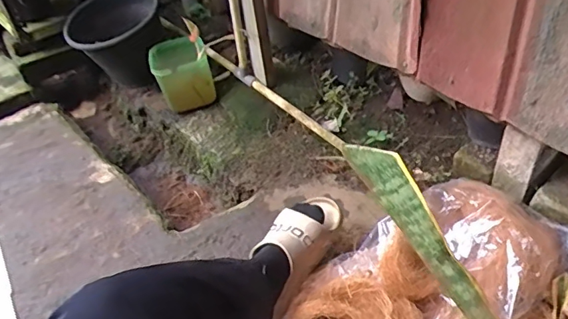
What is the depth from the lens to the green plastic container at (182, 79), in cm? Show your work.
Edge pixels: (172, 39), (191, 110)
True size across the view ~ 21.2 cm
Size in the image = sqrt((191 - 172)**2 + (110 - 39)**2) = 73 px
Focal length ~ 490 px
Distance from the camera = focal length * true size / size in the image = 490 * 21.2 / 73 = 142.3 cm
